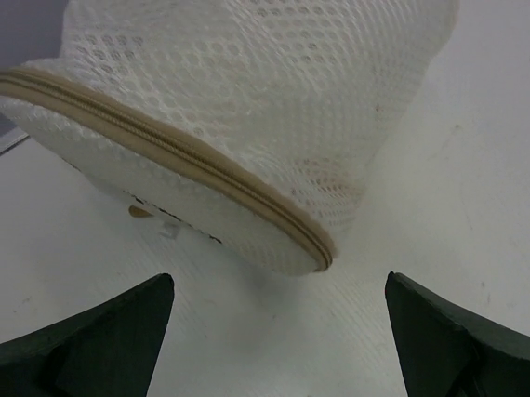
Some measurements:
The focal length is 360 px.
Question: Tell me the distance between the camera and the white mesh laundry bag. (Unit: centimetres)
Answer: Its depth is about 12.8 centimeters.

